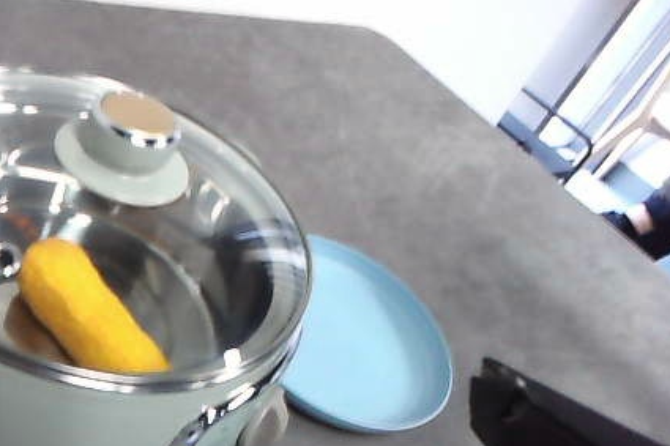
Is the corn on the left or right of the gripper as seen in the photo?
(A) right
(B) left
(B) left

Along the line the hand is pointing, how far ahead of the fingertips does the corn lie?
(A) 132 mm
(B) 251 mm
(B) 251 mm

